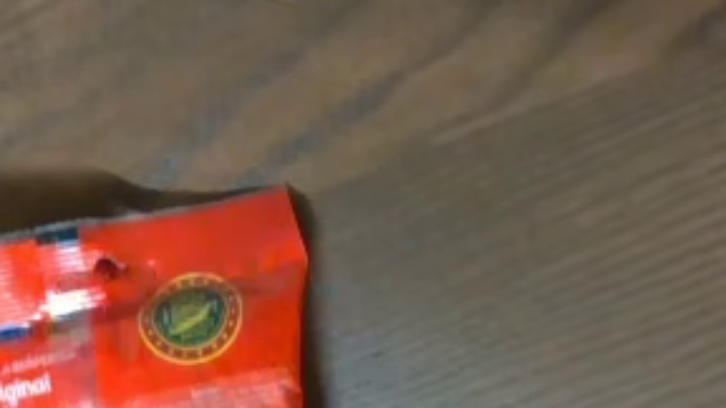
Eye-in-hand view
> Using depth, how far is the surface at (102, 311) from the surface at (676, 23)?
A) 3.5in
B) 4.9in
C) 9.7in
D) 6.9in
D
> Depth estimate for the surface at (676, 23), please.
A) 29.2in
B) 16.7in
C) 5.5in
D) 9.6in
D
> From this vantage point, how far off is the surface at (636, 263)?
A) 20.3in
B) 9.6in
B
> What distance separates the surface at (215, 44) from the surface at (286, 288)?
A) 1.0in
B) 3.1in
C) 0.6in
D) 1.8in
B
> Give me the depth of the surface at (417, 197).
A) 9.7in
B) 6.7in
A
